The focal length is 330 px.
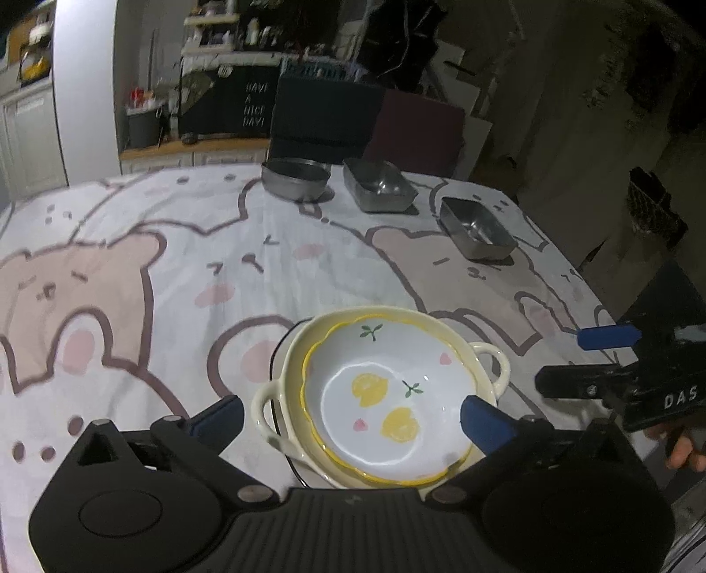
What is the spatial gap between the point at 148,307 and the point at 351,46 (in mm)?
1978

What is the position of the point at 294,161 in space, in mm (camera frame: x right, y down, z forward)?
(-97, -275, 510)

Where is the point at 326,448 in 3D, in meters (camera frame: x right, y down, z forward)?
(-0.016, 0.082, 0.205)

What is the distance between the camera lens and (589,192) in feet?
6.407

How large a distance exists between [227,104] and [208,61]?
1.041ft

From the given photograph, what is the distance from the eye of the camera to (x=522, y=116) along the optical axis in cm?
227.9

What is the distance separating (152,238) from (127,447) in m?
0.405

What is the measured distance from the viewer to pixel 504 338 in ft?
1.302

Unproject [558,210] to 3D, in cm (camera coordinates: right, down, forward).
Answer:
(175.7, -96.1, 229.6)

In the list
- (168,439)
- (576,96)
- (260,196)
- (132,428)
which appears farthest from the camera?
(576,96)

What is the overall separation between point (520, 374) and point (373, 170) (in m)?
0.438

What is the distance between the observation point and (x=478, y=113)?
1.927 meters

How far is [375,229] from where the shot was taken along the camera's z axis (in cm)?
48.8

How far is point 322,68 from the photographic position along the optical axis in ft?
4.925

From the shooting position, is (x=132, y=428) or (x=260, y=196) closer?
(x=132, y=428)

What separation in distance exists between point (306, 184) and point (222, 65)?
1.684 m

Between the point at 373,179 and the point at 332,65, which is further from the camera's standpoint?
the point at 332,65

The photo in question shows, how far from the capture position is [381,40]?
1357mm

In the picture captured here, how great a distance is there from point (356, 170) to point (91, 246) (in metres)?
0.464

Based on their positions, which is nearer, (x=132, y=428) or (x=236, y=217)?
(x=132, y=428)

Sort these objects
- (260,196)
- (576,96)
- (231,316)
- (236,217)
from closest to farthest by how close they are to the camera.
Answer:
1. (231,316)
2. (236,217)
3. (260,196)
4. (576,96)

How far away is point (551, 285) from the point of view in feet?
1.676

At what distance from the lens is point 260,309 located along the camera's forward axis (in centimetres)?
34.6
